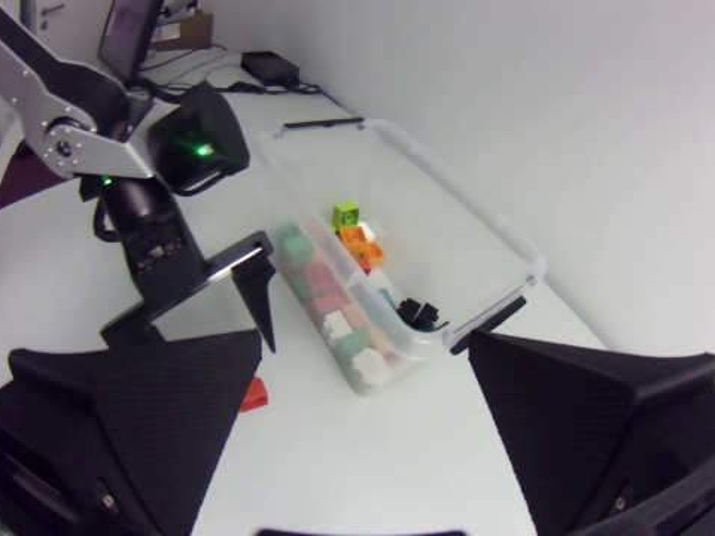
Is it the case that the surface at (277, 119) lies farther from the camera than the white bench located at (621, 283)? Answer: Yes.
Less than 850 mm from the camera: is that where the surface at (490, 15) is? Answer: Yes.
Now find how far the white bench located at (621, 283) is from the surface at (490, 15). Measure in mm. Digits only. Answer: 520
